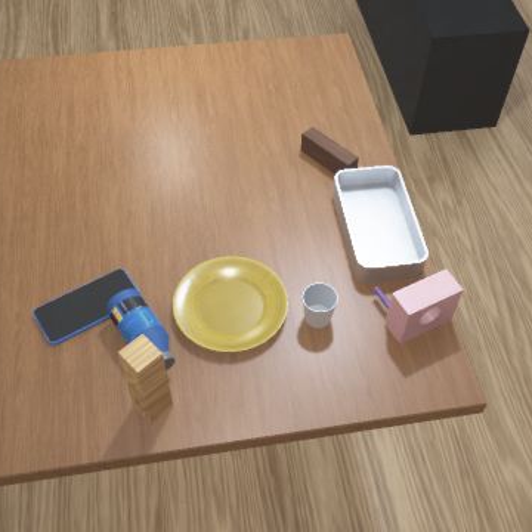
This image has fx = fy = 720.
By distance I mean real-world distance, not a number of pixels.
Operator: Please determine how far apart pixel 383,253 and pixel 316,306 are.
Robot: Approximately 15 cm
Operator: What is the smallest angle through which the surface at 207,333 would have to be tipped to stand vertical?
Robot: Approximately 72°
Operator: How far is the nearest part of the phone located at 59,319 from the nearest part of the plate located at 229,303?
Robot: Approximately 5 cm
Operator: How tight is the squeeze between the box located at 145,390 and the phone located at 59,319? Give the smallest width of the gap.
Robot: Approximately 14 cm
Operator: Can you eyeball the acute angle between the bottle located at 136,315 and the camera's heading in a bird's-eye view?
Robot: Approximately 35°
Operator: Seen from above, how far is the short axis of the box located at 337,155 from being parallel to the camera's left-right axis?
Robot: Approximately 46°
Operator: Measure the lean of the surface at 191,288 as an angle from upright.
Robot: Approximately 72°
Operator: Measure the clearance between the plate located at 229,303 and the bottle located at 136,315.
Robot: Approximately 2 cm
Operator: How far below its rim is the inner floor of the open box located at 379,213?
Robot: Approximately 4 cm
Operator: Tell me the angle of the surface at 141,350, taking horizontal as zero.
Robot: Approximately 0°
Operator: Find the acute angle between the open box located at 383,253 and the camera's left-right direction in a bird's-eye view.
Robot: Approximately 82°
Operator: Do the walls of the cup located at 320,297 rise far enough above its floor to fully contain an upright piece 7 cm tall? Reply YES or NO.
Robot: NO
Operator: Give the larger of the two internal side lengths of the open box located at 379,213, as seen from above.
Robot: Approximately 20 cm
